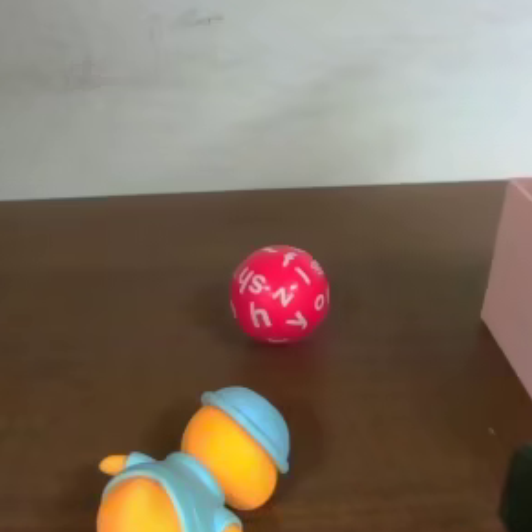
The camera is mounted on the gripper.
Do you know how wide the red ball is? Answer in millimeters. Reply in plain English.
Somewhere near 62 millimeters.
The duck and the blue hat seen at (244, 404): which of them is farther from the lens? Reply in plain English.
That would be the blue hat.
